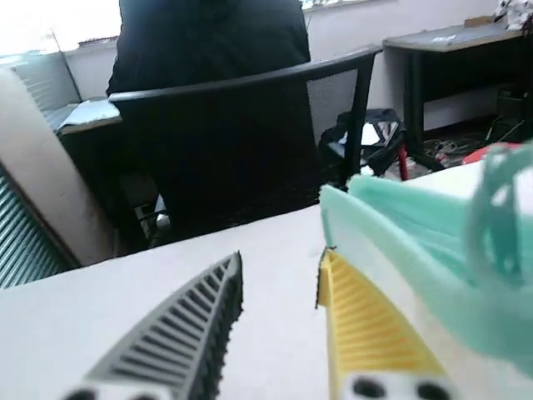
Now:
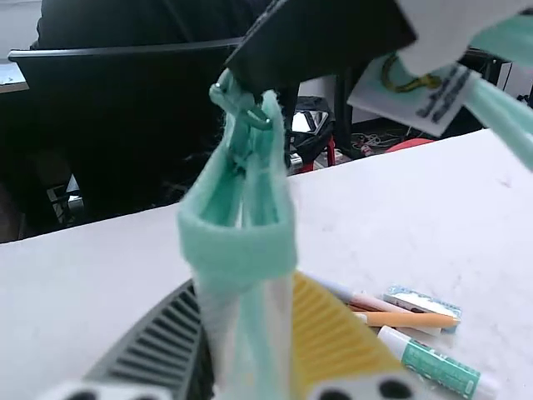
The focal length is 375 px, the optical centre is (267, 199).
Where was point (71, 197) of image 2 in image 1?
[159, 217]
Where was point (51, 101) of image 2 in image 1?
[143, 132]
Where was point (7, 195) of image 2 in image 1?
[102, 212]
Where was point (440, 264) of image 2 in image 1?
out of view
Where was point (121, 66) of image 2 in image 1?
[202, 97]
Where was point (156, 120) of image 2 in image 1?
[233, 143]
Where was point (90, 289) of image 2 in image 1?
hidden
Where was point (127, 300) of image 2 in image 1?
hidden
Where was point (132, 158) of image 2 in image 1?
[212, 179]
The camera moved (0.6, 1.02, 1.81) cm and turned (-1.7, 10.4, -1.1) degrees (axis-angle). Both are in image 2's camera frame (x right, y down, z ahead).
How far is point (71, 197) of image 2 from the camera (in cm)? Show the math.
In image 1: (159, 217)
Lens distortion: small
Corrected for the turn = (159, 217) rotated by (1.7, -10.4, 1.1) degrees = (80, 204)
Parallax in x = 80 − 71 = 9 px, too small to triangulate
Depth ≈ 71.2 cm
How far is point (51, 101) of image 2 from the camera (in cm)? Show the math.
In image 1: (143, 132)
Lens distortion: small
Corrected for the turn = (143, 132) rotated by (1.7, -10.4, 1.1) degrees = (62, 111)
Parallax in x = 62 − 51 = 11 px
Pixels from centre = 62 − 267 = -205 px
Depth = (focal length × move right − pixels from centre × move ahead) ÷ parallax = (375 × 0.6 − (-205) × 1.81) ÷ 11 = (225 − (-371.05)) ÷ 11 = 596.05 ÷ 11 = 54.2 cm
